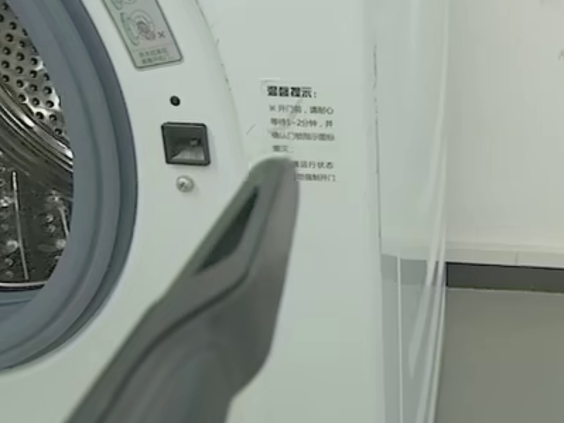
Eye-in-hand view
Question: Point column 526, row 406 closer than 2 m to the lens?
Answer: Yes.

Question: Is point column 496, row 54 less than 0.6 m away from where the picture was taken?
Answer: No.

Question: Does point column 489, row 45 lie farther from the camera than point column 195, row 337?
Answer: Yes.

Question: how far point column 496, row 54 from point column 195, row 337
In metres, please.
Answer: It's about 0.888 m.

